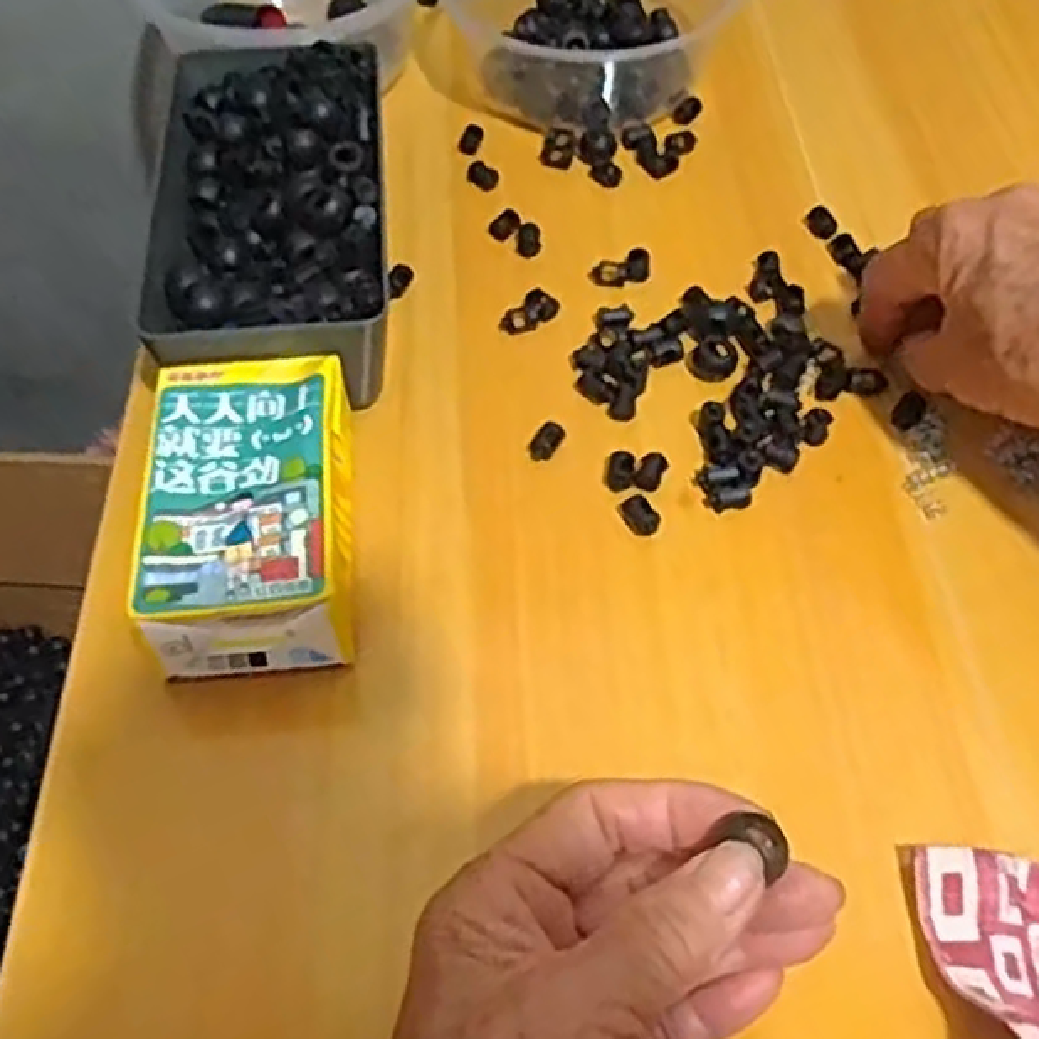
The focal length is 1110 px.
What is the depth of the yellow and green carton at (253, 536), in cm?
37.7
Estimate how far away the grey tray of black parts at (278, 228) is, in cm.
45.5
